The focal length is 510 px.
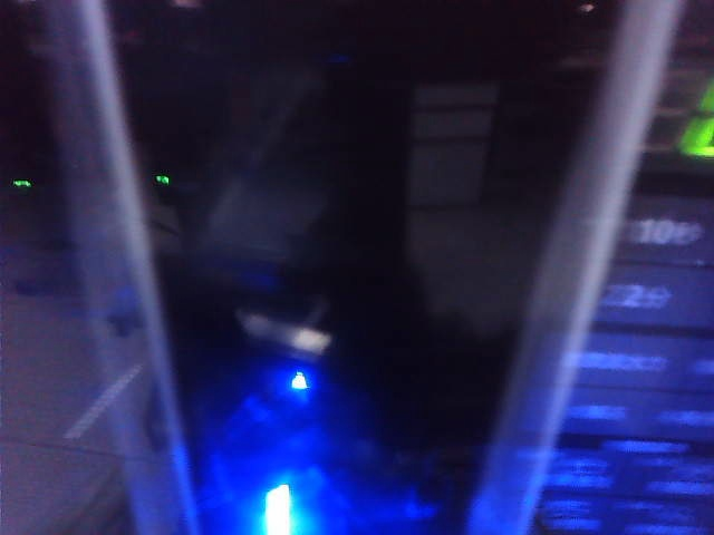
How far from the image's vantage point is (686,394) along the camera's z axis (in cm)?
10.9

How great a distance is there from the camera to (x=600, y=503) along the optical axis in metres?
0.13

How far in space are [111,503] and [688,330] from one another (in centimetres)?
11.0

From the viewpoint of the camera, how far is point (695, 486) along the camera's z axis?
122 millimetres

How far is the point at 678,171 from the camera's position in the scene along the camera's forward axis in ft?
0.29

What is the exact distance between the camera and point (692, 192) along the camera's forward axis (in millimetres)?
90

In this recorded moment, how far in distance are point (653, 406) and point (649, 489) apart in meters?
0.03

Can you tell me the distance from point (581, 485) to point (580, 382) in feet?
0.10

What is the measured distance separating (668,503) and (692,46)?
106 millimetres

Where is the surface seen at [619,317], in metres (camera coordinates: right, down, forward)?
(0.051, 0.010, 0.102)

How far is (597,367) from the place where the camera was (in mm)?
108

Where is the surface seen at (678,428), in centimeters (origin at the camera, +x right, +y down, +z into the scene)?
(7.1, 3.6, 11.4)

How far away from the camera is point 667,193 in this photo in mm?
90

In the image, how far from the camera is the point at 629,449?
4.63 inches

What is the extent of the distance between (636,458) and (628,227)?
60mm

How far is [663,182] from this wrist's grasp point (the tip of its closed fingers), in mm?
81

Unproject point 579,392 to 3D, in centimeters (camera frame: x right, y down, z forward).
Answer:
(4.7, 2.8, 11.1)

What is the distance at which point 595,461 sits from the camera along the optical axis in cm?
12.0

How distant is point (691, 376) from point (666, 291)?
0.074ft
